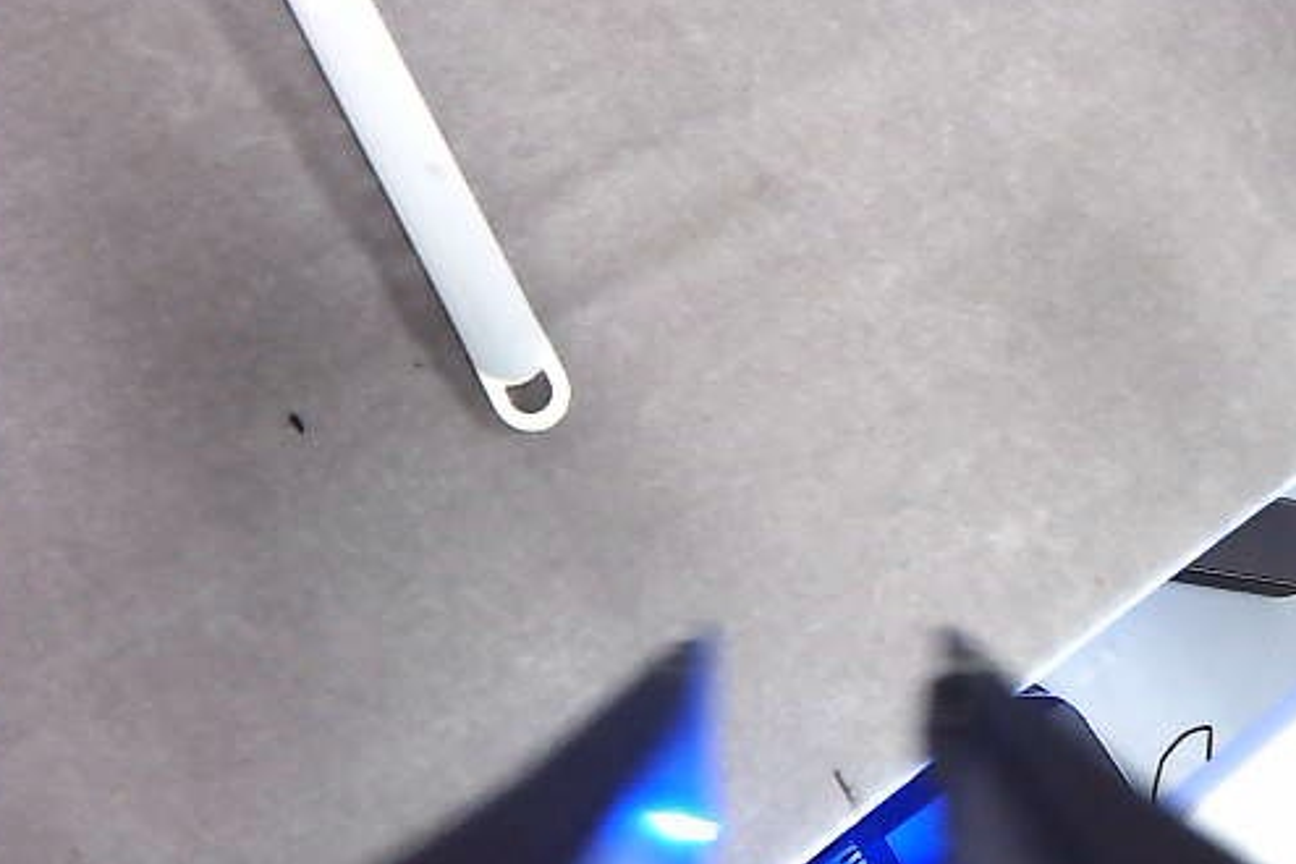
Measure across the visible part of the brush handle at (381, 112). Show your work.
Real span ≈ 1.9 cm
Opposite edges: (351, 128), (421, 92)
Span in the image = √((421 − 351)² + (128 − 92)²) = 79 px
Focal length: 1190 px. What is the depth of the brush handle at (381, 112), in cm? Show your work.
Depth = focal length × real span / span in the image = 1190 × 1.9 / 79 = 28.6 cm
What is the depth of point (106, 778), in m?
0.253
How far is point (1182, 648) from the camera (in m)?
1.162
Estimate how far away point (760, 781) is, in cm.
28.9
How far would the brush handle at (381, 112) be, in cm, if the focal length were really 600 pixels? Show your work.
Depth = focal length × real span / span in the image = 600 × 1.9 / 79 = 14.4 cm
